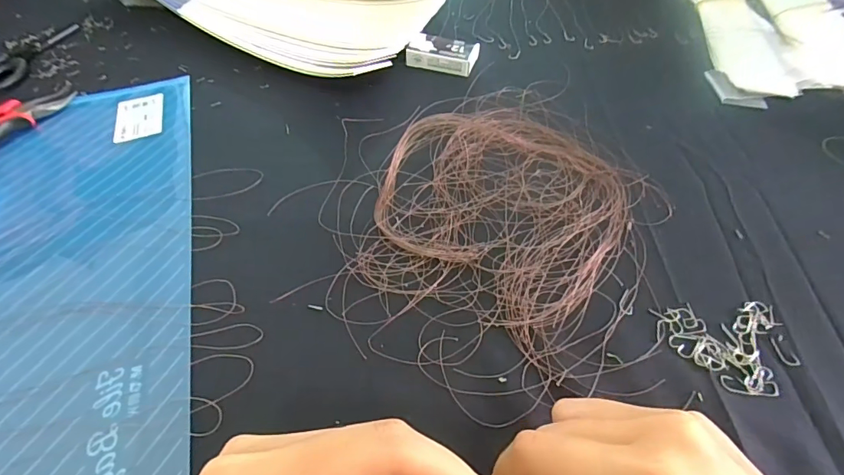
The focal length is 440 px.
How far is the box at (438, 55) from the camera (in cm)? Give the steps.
Edge pixels: (406, 48), (476, 61)
Real span ≈ 6.1 cm
Span in the image = √((476 - 406)² + (61 - 48)²) = 71 px
Depth = focal length × real span / span in the image = 440 × 6.1 / 71 = 37.8 cm
